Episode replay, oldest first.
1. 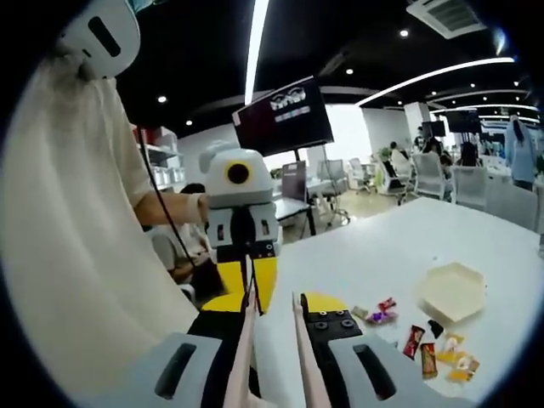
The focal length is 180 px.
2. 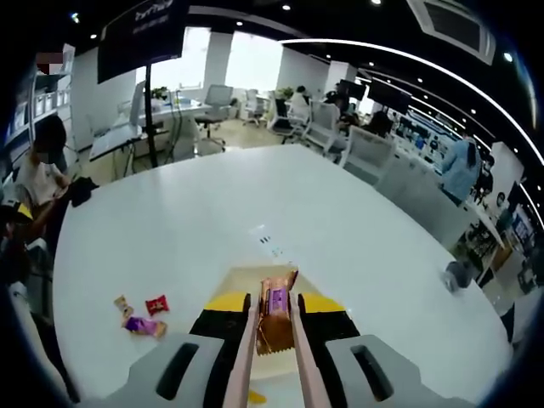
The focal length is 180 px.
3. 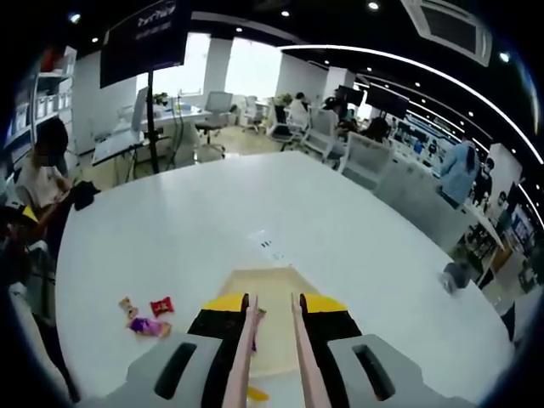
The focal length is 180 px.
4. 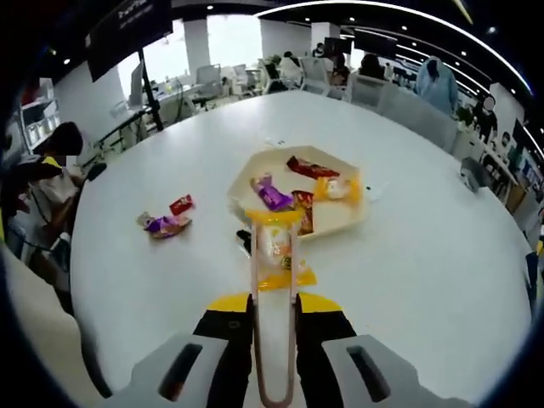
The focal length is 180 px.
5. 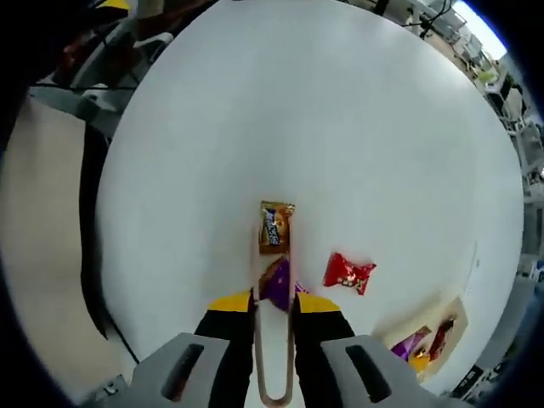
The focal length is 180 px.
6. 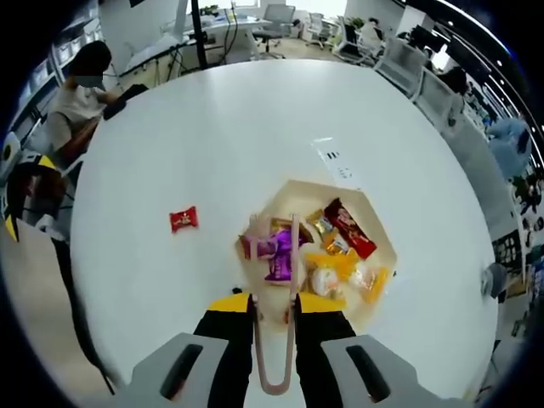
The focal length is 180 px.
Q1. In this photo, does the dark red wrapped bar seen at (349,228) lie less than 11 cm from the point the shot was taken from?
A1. No

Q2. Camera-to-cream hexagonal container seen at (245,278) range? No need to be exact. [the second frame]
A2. 31 cm

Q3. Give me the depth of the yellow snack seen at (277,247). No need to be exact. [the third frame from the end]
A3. 13 cm

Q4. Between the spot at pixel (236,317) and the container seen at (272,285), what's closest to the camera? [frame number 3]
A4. The spot at pixel (236,317)

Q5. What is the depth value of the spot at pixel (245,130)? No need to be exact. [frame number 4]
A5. 48 cm

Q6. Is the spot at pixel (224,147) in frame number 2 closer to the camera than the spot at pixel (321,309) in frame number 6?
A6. No

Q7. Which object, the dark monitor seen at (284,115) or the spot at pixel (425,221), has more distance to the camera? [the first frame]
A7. The dark monitor seen at (284,115)

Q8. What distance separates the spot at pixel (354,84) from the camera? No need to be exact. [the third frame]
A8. 518 cm

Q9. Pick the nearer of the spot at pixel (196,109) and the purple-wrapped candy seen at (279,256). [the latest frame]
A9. The purple-wrapped candy seen at (279,256)

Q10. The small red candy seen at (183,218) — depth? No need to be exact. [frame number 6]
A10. 23 cm

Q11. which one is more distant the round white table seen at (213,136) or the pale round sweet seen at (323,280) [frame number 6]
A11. The round white table

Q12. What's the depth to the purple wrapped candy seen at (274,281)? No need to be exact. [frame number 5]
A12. 13 cm

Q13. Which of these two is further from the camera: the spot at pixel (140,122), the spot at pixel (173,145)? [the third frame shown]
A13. The spot at pixel (173,145)

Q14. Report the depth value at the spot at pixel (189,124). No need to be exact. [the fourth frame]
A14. 57 cm

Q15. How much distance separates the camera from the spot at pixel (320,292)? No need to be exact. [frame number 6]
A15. 18 cm

